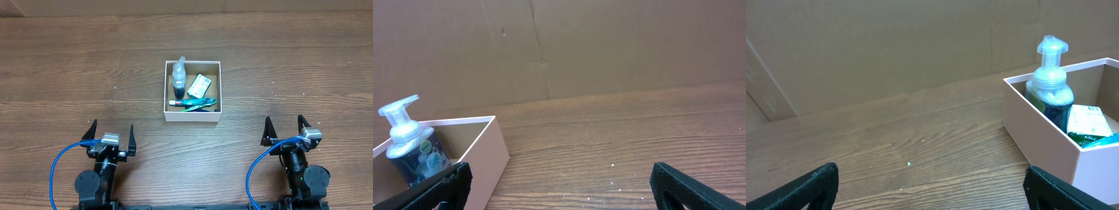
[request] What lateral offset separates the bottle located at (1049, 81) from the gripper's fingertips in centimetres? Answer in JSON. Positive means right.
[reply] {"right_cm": 16.1}
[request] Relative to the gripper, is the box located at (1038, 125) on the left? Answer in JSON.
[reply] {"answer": false}
